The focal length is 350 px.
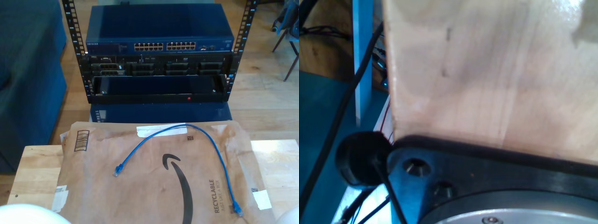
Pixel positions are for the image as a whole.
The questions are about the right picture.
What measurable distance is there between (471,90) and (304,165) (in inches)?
47.82

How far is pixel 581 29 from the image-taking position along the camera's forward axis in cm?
9.9

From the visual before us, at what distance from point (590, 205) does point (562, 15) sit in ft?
0.240

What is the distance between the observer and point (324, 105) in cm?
140.1

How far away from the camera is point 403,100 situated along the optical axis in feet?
0.417

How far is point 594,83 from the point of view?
0.110 meters

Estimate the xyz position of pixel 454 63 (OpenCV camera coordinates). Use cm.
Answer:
(0.2, -1.6, 11.3)

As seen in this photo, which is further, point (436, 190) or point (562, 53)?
point (436, 190)

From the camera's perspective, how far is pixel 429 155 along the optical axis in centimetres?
13.6

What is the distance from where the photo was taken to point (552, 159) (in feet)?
0.443

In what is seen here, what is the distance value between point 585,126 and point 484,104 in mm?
36

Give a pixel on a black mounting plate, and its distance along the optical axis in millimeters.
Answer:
(502, 179), 138 millimeters

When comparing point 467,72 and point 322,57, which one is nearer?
point 467,72

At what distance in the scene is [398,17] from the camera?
0.346 ft

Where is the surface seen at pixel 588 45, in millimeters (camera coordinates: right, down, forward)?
(40, -19, 101)

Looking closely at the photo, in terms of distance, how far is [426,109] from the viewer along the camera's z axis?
0.128m
